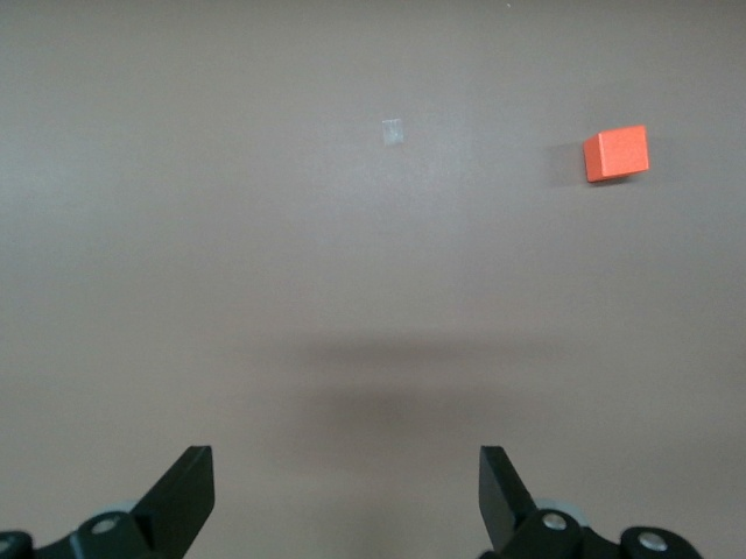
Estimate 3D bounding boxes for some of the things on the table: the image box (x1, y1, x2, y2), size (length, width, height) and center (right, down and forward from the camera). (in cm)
- orange cube: [584, 125, 649, 183], [5.8, 5.1, 4.6], [27.0, -14.0, 50.8] cm

